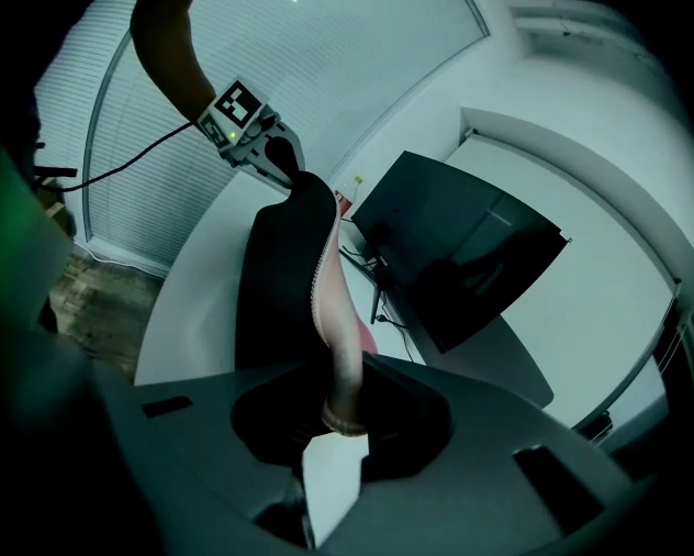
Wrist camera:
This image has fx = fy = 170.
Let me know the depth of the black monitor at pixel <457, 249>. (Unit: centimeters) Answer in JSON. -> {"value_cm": 35.0}
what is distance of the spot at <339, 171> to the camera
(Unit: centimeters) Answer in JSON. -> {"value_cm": 69.3}
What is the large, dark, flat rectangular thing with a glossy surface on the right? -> A monitor or TV screen.
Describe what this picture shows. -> A wide-angle gripper camera view shows two grippers holding a black item with a pinkish inner side and a zipper-like edge over a white table, with a screen and a bottle nearby and window blinds behind.
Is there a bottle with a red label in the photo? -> Yes, there is.
